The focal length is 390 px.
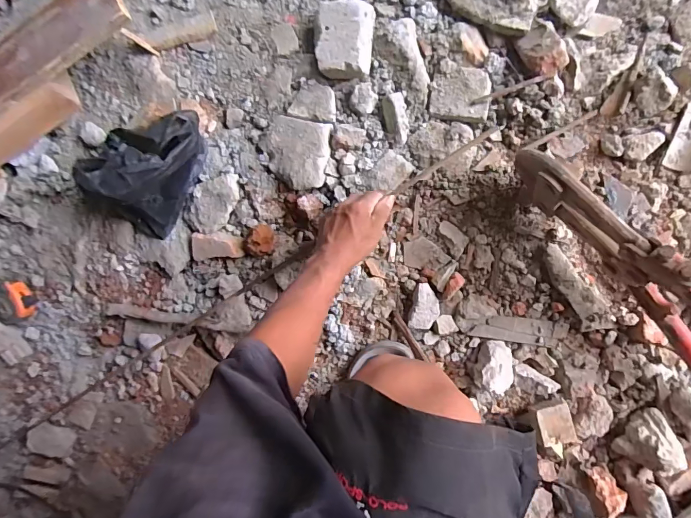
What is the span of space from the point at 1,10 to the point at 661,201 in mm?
1022

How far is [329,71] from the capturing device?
560 mm

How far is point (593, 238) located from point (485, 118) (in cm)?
21.8

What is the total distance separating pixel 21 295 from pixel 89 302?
11.7 cm

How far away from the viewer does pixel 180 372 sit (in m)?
0.683

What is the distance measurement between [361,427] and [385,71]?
50.2 centimetres

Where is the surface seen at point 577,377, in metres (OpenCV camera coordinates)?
(0.340, 0.173, 0.556)

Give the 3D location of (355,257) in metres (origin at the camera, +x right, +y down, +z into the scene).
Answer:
(0.014, -0.001, 0.486)

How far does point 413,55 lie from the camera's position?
1.802ft

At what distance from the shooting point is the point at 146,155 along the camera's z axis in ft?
1.721

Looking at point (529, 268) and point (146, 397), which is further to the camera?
point (146, 397)

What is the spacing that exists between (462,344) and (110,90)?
2.204ft

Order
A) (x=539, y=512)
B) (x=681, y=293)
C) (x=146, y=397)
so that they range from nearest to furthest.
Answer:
(x=681, y=293) → (x=539, y=512) → (x=146, y=397)

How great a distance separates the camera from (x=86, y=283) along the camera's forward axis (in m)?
0.690

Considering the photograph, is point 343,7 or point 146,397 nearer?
point 343,7

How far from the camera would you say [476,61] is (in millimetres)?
556

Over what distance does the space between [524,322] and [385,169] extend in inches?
11.88

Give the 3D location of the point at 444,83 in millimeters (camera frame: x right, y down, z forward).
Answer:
(143, -250, 559)

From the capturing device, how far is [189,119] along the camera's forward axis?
1.783 feet

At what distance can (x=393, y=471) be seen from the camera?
211mm

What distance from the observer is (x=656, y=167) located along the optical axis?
0.515 metres

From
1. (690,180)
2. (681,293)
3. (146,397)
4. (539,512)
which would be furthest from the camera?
(146,397)
